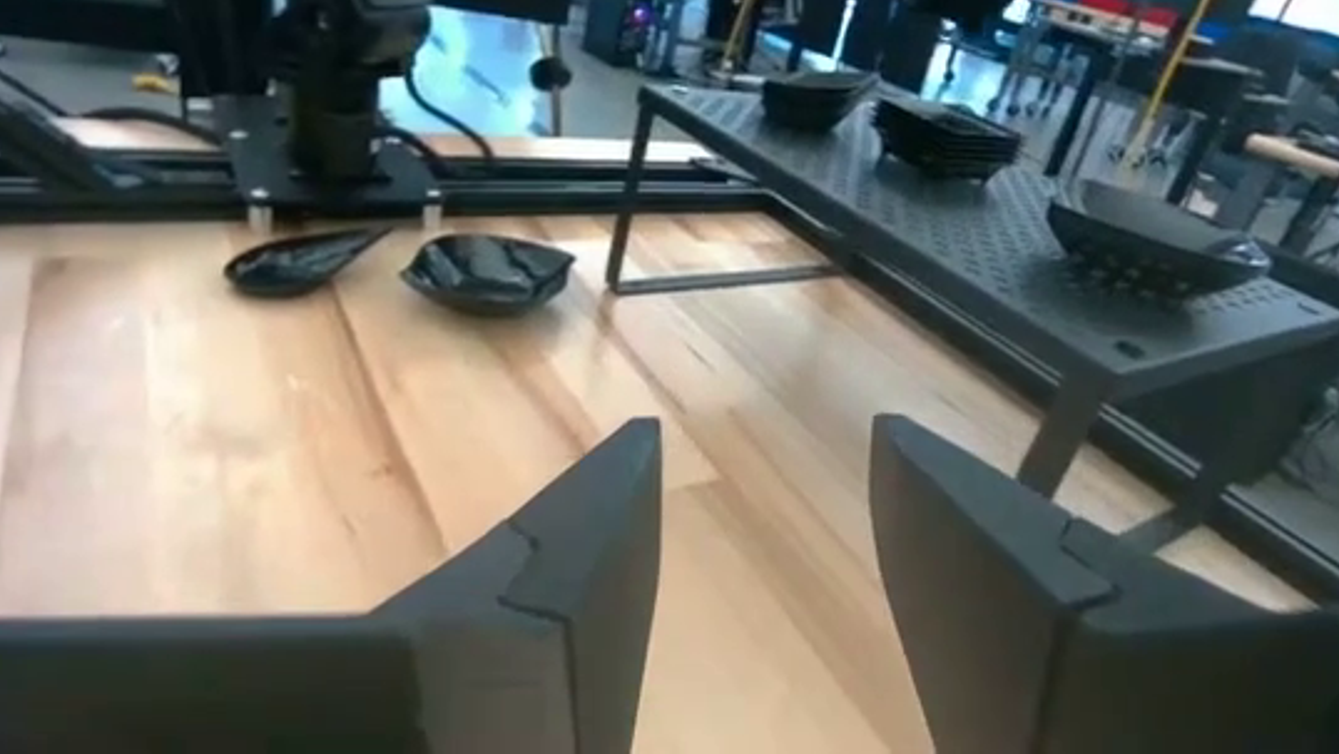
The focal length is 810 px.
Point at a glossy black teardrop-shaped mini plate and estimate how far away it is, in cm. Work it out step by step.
Pixel: (282, 269)
Edge pixels: (231, 279), (363, 253)
Size in the image = √((363 − 231)² + (279 − 253)²) = 135 px
Physical size ≈ 7.2 cm
Distance = focal length × physical size ÷ size in the image = 810 × 7.2 ÷ 135 = 43.2 cm
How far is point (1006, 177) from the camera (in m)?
0.476
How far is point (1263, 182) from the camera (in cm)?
237.9
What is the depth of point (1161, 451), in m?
0.468
